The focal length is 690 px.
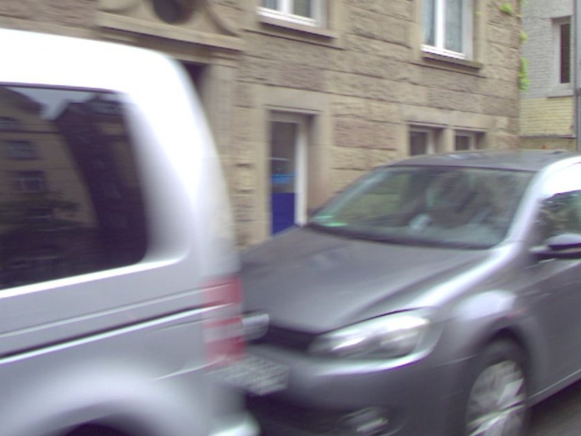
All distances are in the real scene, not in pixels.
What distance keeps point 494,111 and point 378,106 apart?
10.5 feet

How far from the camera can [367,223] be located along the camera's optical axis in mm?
4723

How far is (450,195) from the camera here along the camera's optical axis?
5221 millimetres

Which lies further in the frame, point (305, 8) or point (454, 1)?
point (454, 1)

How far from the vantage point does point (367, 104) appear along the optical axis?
31.9 feet

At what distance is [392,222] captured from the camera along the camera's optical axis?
17.3 feet

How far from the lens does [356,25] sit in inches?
373

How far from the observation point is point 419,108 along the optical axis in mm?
10603

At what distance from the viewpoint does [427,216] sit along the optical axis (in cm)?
541

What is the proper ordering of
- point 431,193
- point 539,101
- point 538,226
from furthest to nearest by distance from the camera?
point 539,101 → point 431,193 → point 538,226

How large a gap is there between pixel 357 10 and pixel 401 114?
1682 mm

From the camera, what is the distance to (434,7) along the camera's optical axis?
11164mm

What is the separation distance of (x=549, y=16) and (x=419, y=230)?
1296 centimetres

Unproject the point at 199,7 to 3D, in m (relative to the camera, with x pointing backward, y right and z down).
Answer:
(-7.63, -1.05, -2.31)

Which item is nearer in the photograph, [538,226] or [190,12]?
[538,226]

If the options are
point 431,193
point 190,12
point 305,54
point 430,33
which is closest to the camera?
point 431,193

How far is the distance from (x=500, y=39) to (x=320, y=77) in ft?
15.4

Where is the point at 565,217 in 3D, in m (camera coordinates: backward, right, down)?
(-4.69, 1.82, -0.01)

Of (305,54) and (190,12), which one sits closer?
(190,12)

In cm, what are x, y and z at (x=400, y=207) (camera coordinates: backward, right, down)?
(-521, 82, -8)

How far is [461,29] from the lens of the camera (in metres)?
11.8

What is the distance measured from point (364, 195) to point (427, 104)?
6.33 metres

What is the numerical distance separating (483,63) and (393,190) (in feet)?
24.8
